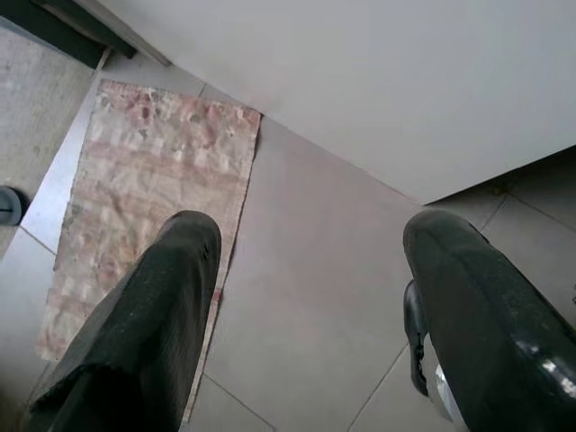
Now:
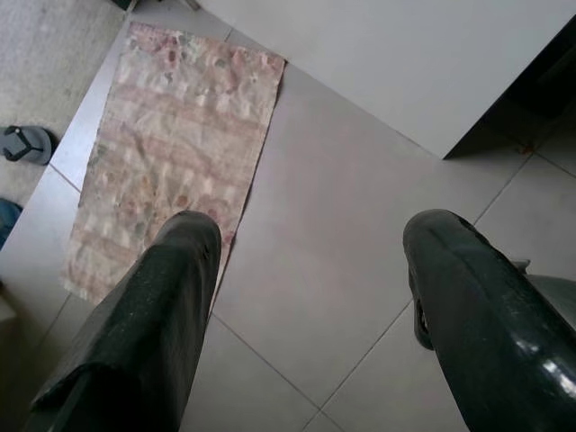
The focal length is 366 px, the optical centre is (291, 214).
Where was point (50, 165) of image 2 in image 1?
[21, 227]
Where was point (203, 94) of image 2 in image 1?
[180, 150]
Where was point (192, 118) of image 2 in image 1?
[170, 174]
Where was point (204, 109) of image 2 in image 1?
[182, 164]
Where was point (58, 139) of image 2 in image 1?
[29, 199]
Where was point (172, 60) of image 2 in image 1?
[146, 117]
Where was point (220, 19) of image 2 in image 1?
[193, 75]
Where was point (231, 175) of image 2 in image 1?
hidden
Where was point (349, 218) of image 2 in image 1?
[337, 267]
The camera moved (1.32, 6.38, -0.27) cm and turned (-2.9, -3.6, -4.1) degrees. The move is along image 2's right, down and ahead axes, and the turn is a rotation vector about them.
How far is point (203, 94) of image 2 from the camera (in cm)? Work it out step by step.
Same point in image 1: (180, 150)
Lens distortion: small
Without the rotation = (180, 150) rotated by (2.9, 3.6, 4.1) degrees = (209, 125)
Shift in y = 125 − 94 = 31 px
Pixels from centre = 125 − 214 = -89 px
Depth = (focal length × move down − pixels from centre × move ahead) ÷ shift = (366 × 6.38 − (-89) × (-0.27)) ÷ 31 = (2335.08 − 24.03) ÷ 31 = 2311.05 ÷ 31 = 74.6 cm
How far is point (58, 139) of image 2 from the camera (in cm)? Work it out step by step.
Same point in image 1: (29, 199)
Lens distortion: small
Without the rotation = (29, 199) rotated by (2.9, 3.6, 4.1) degrees = (64, 164)
Shift in y = 164 − 139 = 25 px
Pixels from centre = 164 − 214 = -50 px
Depth = (focal length × move down − pixels from centre × move ahead) ÷ shift = (366 × 6.38 − (-50) × (-0.27)) ÷ 25 = (2335.08 − 13.5) ÷ 25 = 2321.58 ÷ 25 = 92.9 cm
